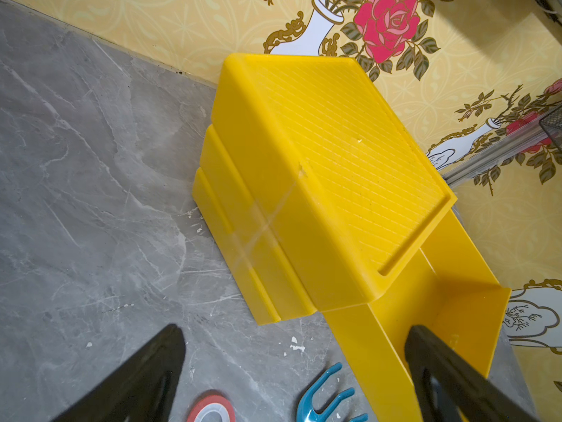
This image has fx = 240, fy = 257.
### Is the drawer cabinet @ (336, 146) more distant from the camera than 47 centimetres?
no

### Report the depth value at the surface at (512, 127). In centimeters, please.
62.5 centimetres

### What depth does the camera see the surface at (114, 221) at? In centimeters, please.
31.0 centimetres

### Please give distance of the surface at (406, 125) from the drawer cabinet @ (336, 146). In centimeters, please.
53.2 centimetres

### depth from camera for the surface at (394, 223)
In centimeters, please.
19.5 centimetres

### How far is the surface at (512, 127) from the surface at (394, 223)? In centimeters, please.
74.0 centimetres

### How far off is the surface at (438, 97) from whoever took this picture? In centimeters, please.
54.6 centimetres

